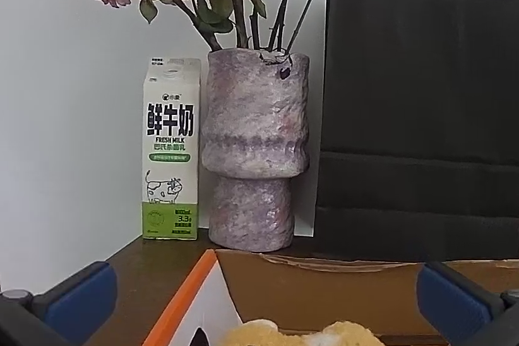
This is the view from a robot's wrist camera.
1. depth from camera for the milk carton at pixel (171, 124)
22.8 inches.
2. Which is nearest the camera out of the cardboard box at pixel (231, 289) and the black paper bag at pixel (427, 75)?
The cardboard box.
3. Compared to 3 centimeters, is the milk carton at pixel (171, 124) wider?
Yes.
